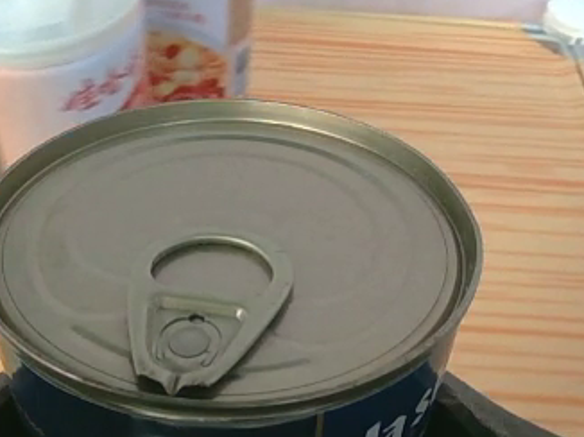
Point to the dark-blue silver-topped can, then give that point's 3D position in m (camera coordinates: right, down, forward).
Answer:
(228,403), at (-0.007, 0.021, 0.077)

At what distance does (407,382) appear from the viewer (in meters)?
0.09

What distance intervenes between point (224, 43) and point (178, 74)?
0.03m

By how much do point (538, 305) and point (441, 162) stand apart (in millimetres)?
88

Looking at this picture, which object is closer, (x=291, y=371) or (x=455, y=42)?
(x=291, y=371)

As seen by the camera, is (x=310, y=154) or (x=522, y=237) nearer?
(x=310, y=154)

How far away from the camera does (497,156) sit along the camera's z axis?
35.1 cm

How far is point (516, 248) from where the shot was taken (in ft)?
1.02

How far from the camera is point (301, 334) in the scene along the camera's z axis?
0.283 feet

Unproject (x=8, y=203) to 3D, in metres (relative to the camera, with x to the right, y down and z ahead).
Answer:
(-0.044, -0.002, 0.105)

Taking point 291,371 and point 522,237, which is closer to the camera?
point 291,371

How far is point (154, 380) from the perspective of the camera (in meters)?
0.08

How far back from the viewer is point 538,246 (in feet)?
1.02

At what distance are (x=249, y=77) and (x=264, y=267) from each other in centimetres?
30.3

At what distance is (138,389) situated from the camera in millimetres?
78

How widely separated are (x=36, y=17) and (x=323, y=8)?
1.194 feet

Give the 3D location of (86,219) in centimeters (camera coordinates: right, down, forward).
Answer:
(-3.1, 0.0, 10.4)

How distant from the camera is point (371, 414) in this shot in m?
0.08
